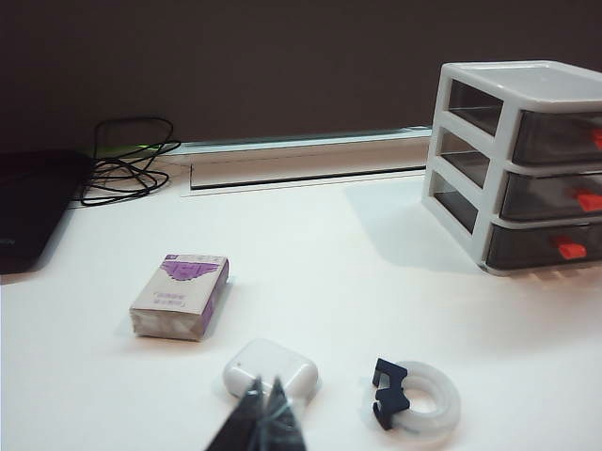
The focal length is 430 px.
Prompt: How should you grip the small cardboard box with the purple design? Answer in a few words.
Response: Gently by opposite sides, without crushing it

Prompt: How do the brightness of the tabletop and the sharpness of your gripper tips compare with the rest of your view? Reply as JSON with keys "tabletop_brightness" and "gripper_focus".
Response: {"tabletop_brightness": "very bright, nearly washed out", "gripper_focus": "blurry"}

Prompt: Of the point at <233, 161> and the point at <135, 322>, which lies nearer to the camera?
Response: the point at <135, 322>

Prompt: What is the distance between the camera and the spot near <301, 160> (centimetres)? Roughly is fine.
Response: 64 centimetres

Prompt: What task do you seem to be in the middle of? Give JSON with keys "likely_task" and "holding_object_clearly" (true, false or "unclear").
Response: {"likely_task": "reaching toward small items on a table, perhaps to pick one up", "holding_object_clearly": "unclear"}

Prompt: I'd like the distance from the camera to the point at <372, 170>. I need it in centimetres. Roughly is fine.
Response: 61 centimetres

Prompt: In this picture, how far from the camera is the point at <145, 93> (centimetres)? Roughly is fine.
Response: 59 centimetres

